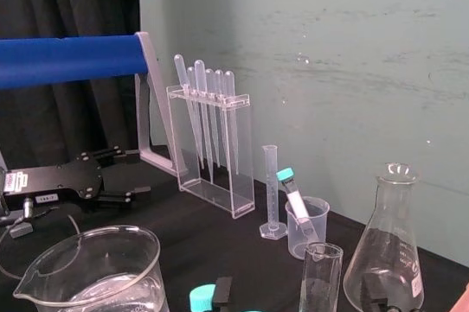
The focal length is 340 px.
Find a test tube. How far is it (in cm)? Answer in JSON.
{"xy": [319, 293], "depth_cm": 16.0}
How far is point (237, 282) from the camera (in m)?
0.41
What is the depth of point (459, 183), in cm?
65.5
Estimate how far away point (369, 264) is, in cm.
34.3
